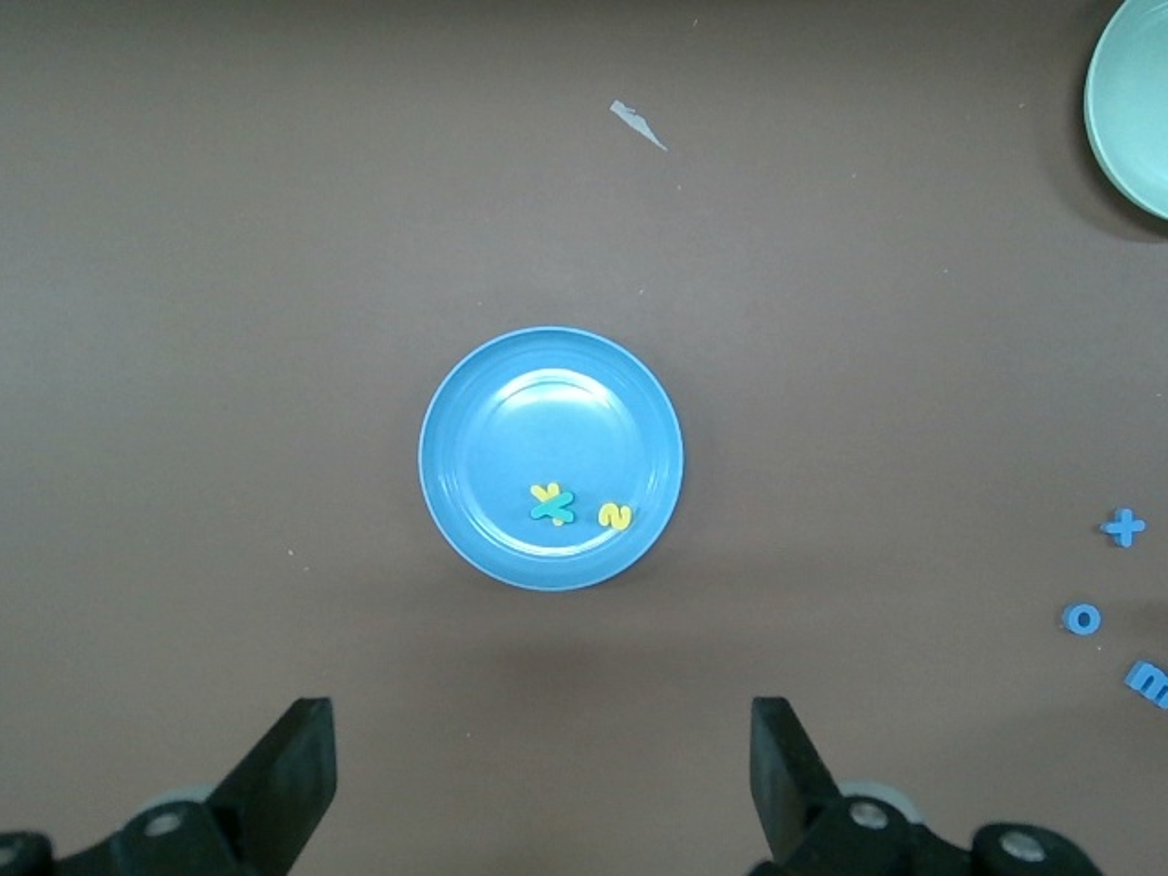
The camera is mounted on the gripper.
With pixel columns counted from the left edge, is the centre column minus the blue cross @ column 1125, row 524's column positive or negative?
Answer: Negative
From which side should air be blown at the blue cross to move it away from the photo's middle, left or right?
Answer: Left
